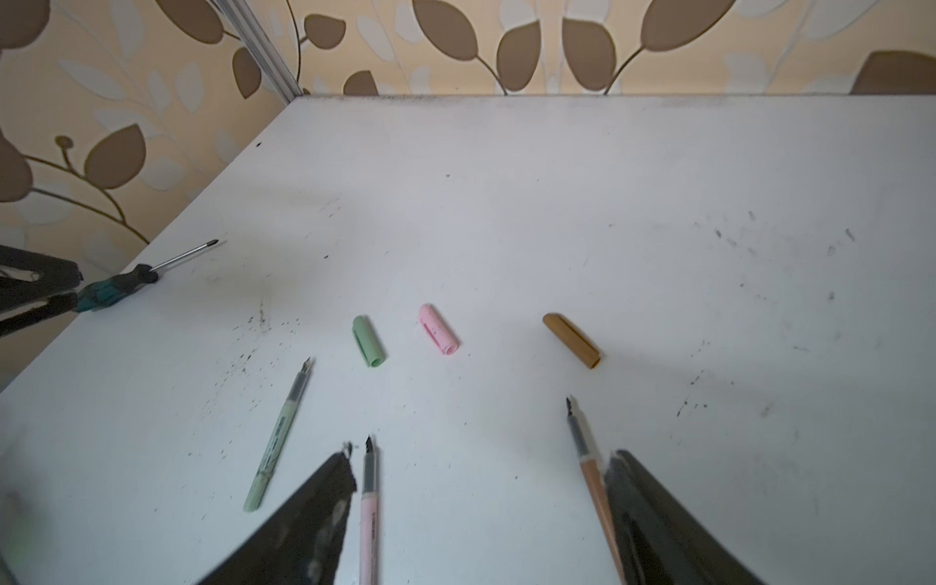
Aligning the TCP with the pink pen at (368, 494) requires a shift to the left.
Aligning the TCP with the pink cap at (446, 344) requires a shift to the left.
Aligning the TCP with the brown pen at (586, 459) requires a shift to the right.
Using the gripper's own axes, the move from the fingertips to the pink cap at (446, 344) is 3 centimetres left, 10 centimetres down and 19 centimetres forward.
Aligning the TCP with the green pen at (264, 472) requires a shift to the left.
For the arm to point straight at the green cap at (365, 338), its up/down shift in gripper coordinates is 11 centimetres down.
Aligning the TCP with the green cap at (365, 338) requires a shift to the left.
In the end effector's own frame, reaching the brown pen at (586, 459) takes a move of 8 centimetres right, 12 centimetres down and 9 centimetres forward.
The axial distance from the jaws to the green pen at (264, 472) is 13 centimetres.
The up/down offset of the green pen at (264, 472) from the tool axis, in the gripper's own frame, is 18 centimetres down.
